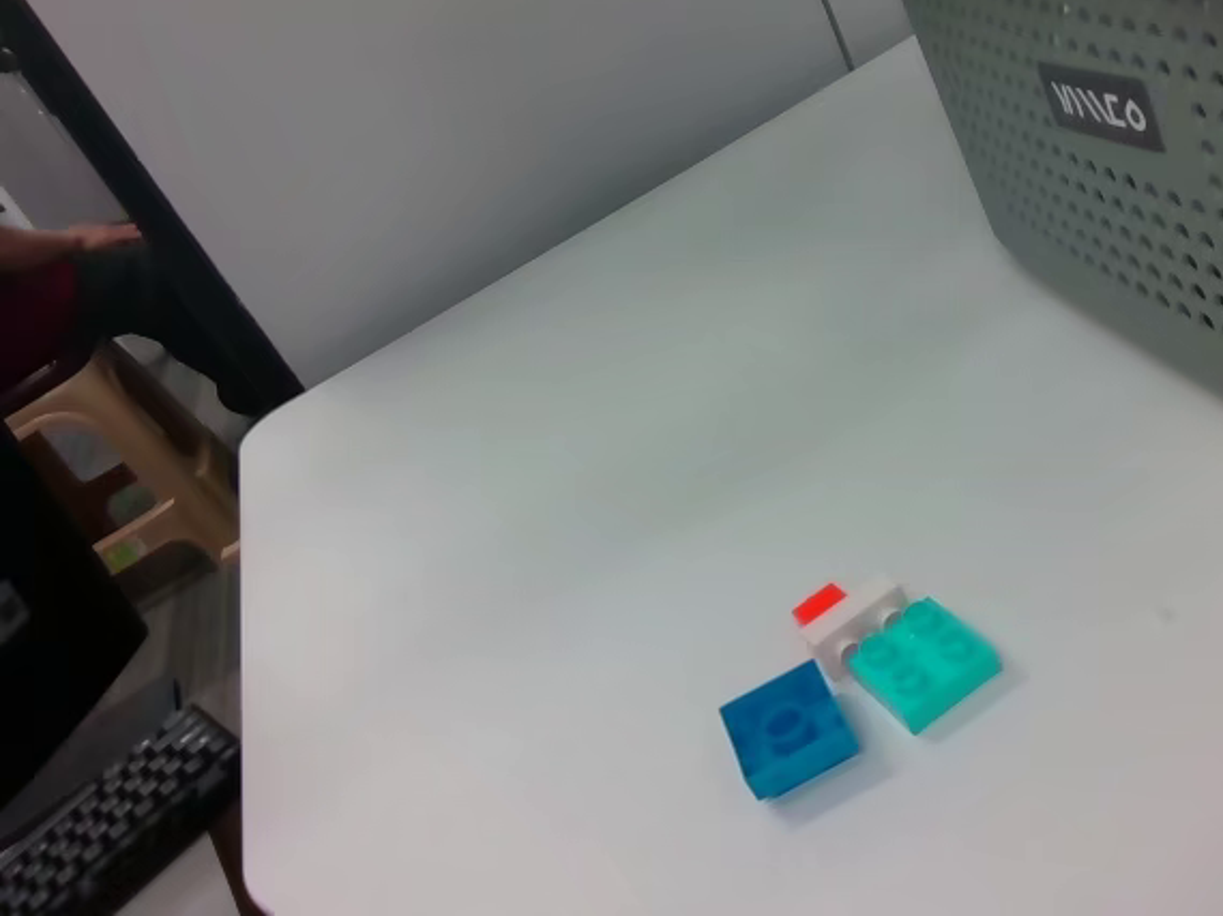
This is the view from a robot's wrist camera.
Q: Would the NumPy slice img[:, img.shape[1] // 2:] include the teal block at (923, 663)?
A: yes
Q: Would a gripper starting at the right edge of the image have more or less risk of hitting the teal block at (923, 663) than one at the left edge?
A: more
